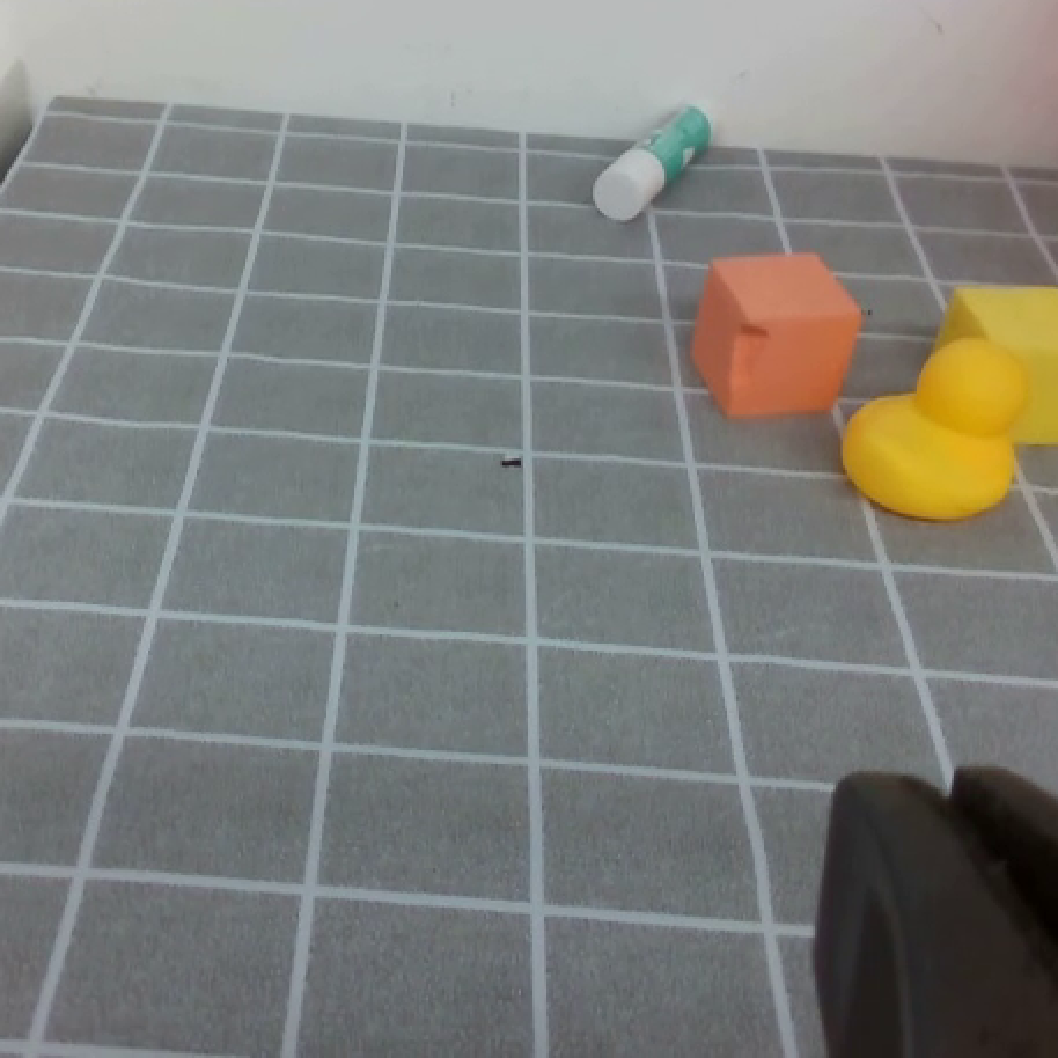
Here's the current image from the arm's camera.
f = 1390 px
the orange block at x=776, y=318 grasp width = 0.050 m
